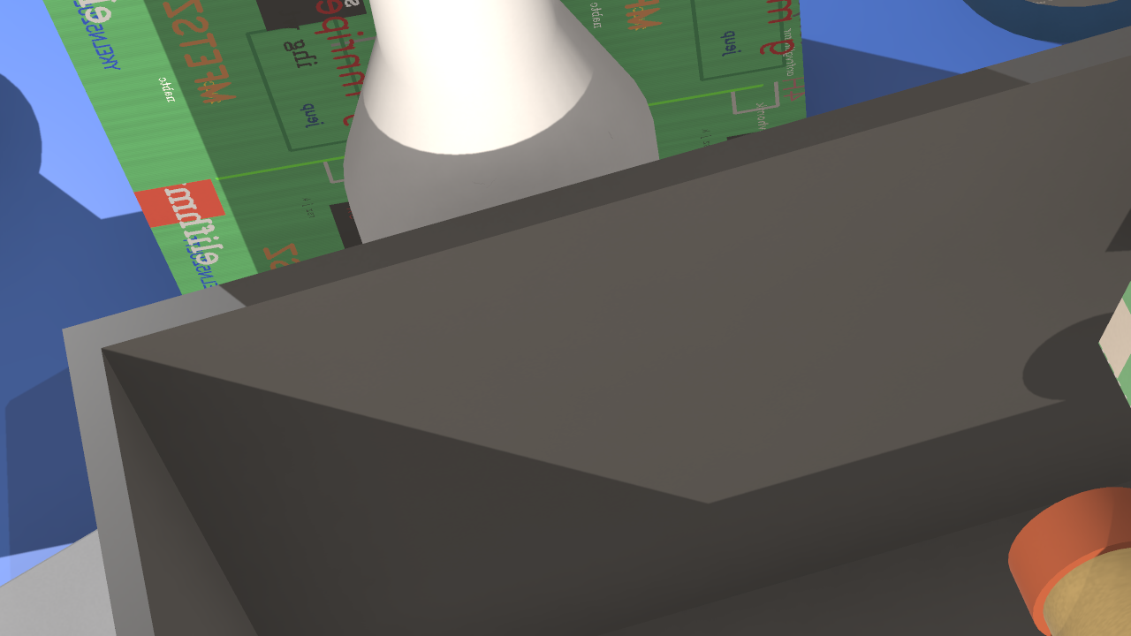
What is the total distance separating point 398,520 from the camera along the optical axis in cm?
50.0

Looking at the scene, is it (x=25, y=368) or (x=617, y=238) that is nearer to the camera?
(x=617, y=238)

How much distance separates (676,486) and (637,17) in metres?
0.10

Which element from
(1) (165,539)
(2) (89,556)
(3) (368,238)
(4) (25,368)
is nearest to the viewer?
(1) (165,539)

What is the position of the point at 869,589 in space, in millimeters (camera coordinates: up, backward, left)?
(-62, -566, -69)

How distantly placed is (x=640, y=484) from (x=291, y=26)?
123mm

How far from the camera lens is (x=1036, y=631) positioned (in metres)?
0.56

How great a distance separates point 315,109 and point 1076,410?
0.588 ft

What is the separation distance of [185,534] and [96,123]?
230mm

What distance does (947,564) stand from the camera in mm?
567

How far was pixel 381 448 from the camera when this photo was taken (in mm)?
475

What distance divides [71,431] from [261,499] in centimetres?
15.1

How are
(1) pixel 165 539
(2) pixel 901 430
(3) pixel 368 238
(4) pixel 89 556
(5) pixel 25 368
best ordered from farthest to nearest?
1. (5) pixel 25 368
2. (4) pixel 89 556
3. (2) pixel 901 430
4. (3) pixel 368 238
5. (1) pixel 165 539

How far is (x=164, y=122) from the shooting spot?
1.820ft

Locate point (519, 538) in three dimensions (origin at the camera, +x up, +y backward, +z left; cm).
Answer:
(-4.6, -52.0, 0.9)

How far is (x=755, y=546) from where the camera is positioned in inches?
21.69

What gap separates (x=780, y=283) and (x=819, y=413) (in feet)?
0.17

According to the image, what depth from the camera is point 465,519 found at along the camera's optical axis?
1.663 ft

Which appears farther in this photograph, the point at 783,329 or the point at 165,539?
the point at 783,329

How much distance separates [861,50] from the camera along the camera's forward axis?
0.65 metres

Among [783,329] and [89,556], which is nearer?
[783,329]

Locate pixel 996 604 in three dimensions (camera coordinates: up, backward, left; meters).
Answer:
(-0.064, -0.561, -0.097)

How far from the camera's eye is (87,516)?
60.4 centimetres
